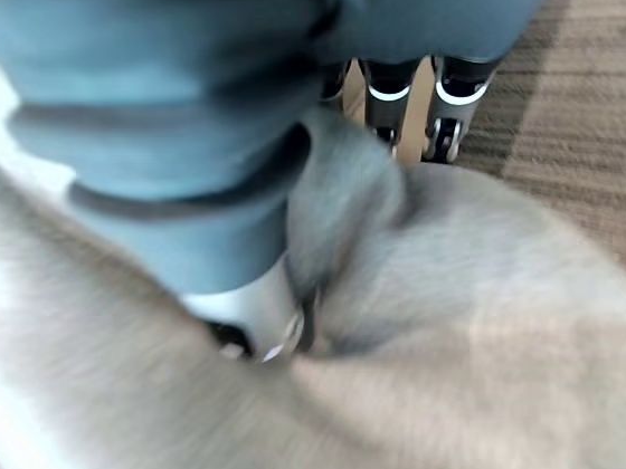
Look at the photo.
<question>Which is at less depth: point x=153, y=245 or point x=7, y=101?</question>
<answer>point x=153, y=245</answer>
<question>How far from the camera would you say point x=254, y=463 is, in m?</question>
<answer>0.068 m</answer>
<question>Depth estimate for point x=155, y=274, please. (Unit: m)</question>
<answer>0.077 m</answer>
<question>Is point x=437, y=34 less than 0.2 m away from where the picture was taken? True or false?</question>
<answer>true</answer>
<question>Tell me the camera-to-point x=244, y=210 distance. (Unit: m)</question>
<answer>0.066 m</answer>
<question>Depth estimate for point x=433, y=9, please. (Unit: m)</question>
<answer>0.062 m</answer>
